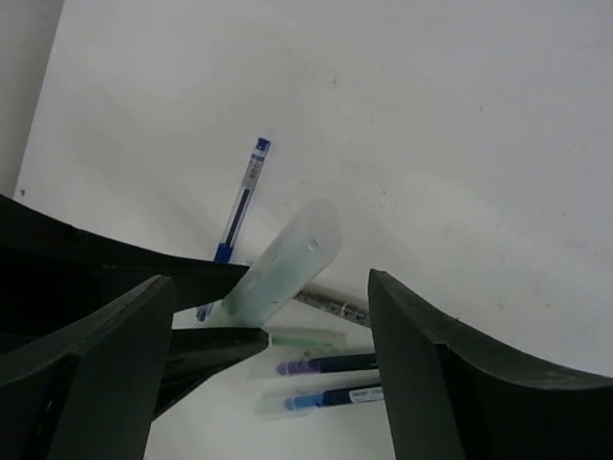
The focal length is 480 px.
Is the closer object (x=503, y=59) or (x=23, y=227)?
(x=23, y=227)

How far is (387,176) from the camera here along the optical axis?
0.272 metres

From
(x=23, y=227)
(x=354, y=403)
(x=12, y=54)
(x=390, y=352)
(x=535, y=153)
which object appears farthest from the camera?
(x=12, y=54)

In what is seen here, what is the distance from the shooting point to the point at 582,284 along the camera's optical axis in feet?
0.685

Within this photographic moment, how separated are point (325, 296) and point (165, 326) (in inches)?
6.56

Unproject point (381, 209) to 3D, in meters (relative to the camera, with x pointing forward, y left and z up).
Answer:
(0.273, -0.043, 0.012)

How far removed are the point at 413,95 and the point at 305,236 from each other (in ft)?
0.452

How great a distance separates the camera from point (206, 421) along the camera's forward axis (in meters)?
0.367

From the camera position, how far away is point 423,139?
0.846 feet

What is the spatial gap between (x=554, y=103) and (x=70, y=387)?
0.731ft

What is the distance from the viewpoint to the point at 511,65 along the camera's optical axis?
229 mm

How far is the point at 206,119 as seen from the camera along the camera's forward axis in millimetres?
376

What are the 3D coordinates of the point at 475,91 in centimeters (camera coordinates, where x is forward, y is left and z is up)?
(24.0, -8.5, 7.0)

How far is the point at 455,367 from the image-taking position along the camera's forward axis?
0.257ft

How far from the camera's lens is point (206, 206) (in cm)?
37.3

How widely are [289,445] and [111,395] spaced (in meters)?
0.243

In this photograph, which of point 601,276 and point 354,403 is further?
point 354,403

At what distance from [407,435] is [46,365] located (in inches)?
2.97

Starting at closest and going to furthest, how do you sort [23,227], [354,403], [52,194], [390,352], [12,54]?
1. [390,352]
2. [23,227]
3. [354,403]
4. [52,194]
5. [12,54]

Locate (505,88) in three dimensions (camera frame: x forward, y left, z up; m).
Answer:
(0.231, -0.096, 0.069)

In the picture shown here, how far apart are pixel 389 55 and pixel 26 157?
55.3cm

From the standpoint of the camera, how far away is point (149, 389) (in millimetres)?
121

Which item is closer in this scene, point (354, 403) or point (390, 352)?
point (390, 352)
